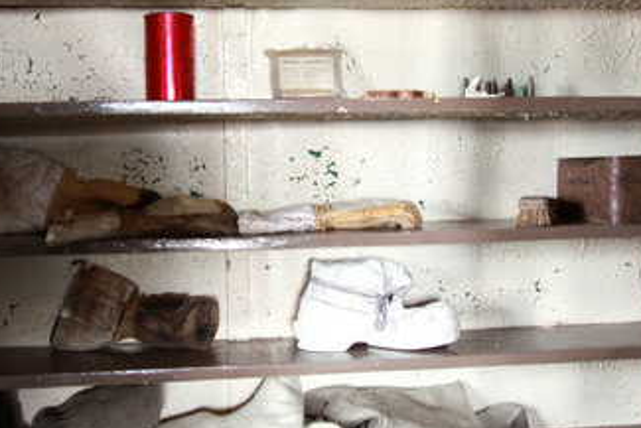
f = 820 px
Estimate the actual length of the white canvas shoe at [367, 308]. (in meters) Answer in a sentence.
It's 0.30m long.

What is the distance between the camera and the white canvas shoe at [367, 308]? (in meters) Answer in a sentence.
The white canvas shoe at [367, 308] sits about 1.54m away.

